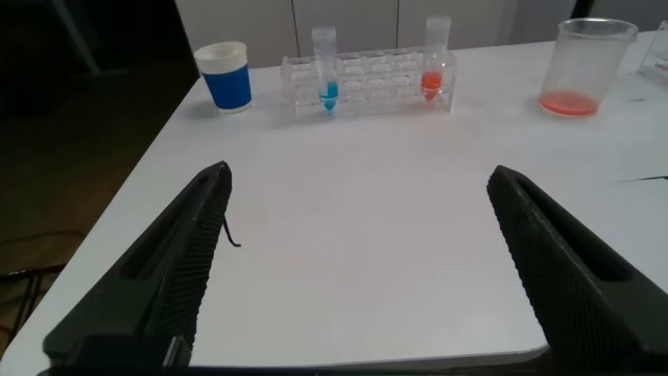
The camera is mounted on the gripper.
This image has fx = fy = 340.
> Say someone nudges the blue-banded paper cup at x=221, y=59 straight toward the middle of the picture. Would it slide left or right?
Right
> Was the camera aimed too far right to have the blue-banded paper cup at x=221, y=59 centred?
Yes
